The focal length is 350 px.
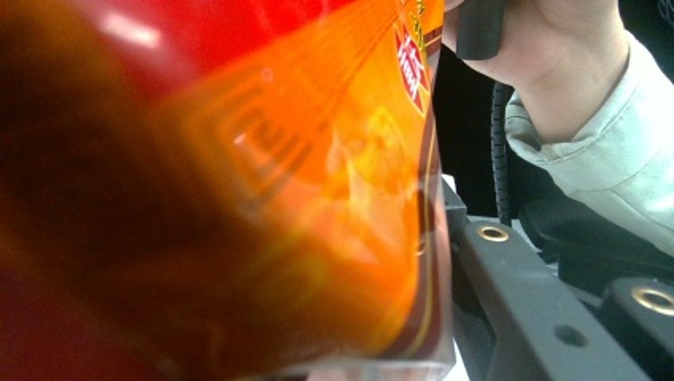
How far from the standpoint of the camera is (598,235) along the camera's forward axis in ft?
1.076

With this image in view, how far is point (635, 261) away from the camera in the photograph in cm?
31.2

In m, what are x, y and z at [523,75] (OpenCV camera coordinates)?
(0.121, -0.073, 0.219)

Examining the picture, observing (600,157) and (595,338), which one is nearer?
(595,338)

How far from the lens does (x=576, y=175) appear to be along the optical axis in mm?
269

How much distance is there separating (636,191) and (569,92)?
10.3 cm

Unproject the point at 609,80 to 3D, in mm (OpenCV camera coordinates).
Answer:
(178, -71, 222)

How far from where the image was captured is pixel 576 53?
8.10 inches

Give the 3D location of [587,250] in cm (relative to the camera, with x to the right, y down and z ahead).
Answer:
(24.4, 5.9, 33.1)

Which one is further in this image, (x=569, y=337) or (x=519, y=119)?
(x=519, y=119)

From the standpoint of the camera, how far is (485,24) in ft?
0.601

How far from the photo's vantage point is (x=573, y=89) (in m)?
0.225

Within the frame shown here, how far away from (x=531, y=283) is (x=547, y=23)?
193 mm

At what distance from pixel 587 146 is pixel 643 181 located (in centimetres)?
5.4

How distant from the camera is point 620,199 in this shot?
268mm

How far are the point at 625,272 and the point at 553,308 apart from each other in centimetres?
35.6

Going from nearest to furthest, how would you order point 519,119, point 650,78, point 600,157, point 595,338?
point 595,338 → point 650,78 → point 600,157 → point 519,119

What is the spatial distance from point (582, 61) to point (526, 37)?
0.042m

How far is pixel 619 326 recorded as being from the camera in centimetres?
6.0

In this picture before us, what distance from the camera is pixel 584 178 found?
268 mm

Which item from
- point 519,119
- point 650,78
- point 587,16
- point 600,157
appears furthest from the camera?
point 519,119

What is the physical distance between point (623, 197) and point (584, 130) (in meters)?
0.071

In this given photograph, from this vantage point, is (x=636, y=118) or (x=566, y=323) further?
(x=636, y=118)
